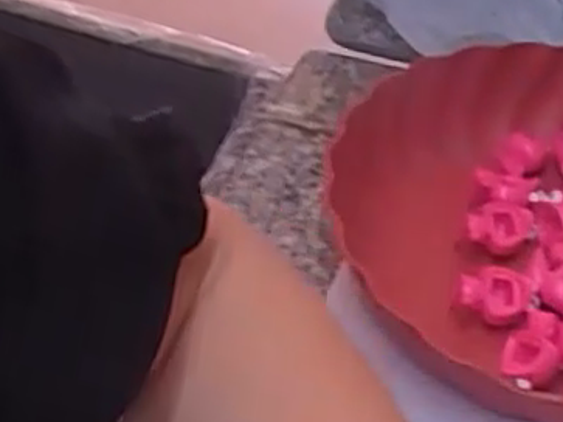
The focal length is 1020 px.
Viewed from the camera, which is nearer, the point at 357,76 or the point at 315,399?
the point at 315,399

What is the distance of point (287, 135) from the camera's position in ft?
1.925

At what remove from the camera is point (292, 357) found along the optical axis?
0.324 m

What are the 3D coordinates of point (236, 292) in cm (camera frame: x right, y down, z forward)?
(-1.4, 2.6, 33.2)

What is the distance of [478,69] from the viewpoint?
56.0 cm

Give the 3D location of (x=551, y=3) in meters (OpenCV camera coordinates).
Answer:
(0.159, -0.122, 0.589)

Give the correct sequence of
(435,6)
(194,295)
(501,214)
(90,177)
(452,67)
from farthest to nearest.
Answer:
(435,6) → (452,67) → (501,214) → (194,295) → (90,177)

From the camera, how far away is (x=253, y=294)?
0.333m

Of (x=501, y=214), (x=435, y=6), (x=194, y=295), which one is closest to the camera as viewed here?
(x=194, y=295)

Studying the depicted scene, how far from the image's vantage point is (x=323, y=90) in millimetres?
617

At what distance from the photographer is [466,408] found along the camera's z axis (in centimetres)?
40.7

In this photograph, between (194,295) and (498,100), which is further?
(498,100)

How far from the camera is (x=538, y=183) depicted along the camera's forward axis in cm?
51.5

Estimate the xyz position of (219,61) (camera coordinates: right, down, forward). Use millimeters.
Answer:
(-47, -114, 781)

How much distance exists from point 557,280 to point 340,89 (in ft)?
0.695

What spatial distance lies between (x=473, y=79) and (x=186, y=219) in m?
0.290

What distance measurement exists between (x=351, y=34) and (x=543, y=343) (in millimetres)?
306

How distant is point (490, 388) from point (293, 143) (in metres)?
0.230

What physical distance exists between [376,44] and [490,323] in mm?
257

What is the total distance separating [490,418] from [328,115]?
243 mm

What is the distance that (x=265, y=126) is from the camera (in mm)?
600

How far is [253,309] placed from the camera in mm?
331

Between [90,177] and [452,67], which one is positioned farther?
[452,67]
